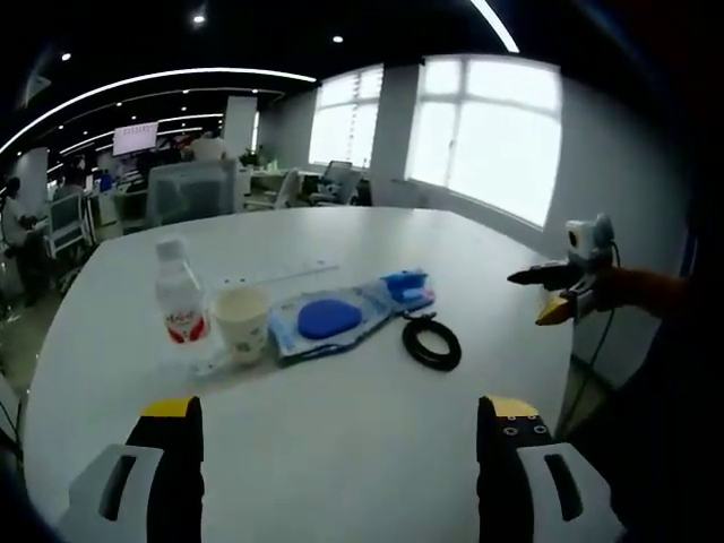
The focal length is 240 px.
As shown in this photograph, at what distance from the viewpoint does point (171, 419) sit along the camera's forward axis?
0.065 m

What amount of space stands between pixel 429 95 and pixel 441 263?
9.306 feet

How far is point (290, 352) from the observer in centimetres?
29.8

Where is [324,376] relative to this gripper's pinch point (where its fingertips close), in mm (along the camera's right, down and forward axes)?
(-33, 67, 168)

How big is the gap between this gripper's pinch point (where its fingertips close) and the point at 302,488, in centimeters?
15.6

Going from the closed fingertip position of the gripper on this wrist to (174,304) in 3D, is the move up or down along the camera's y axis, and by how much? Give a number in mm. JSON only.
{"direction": "up", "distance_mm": 30}

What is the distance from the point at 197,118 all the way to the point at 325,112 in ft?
10.446

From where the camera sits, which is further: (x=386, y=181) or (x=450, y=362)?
(x=386, y=181)

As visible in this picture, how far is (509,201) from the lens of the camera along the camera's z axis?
1865 millimetres

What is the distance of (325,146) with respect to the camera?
12.863 ft

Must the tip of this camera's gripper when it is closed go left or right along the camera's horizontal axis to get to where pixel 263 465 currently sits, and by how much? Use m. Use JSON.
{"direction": "left", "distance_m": 0.087}

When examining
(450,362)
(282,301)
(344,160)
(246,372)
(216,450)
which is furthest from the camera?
(344,160)

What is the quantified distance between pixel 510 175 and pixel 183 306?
2.571 m

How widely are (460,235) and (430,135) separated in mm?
2214

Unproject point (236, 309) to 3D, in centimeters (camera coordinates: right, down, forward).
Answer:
(-13.9, 2.9, 26.6)

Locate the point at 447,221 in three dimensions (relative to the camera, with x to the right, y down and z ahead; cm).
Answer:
(48.9, -32.8, 112.5)

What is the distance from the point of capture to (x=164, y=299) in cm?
18.9

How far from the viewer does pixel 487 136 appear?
182.2cm

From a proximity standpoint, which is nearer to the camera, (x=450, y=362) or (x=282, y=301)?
(x=450, y=362)

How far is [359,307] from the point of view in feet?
1.337

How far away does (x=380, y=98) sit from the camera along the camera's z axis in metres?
2.664

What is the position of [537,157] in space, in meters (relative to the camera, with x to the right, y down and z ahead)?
(1.722, -1.178, 1.463)

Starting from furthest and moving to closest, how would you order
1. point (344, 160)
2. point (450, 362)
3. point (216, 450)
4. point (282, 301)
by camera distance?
point (344, 160)
point (282, 301)
point (450, 362)
point (216, 450)

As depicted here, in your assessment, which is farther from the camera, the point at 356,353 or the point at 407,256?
the point at 407,256

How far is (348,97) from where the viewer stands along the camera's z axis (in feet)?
10.365

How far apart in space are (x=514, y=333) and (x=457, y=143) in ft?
8.425

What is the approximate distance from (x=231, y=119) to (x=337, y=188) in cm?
368.3
